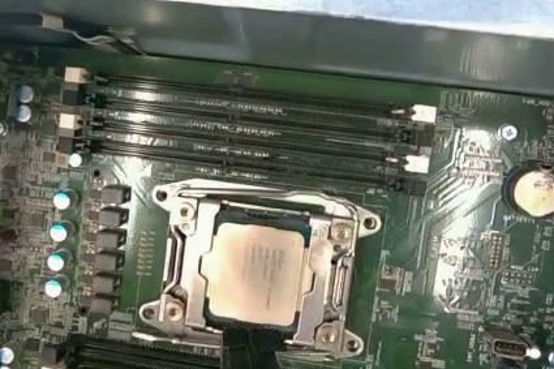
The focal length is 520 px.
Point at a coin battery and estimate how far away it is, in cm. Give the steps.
Location: (535, 187)
Edges: (534, 168), (534, 217)
Size in pixels = 217 - 168 = 49 px
True size ~ 2.1 cm
Depth = focal length * true size / size in pixels = 520 * 2.1 / 49 = 22.3 cm
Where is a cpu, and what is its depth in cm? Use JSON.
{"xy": [254, 270], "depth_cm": 23.0}
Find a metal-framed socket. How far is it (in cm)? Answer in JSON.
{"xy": [172, 264], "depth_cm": 23.8}
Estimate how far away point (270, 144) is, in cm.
23.3
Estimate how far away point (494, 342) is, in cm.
21.6
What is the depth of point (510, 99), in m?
0.22
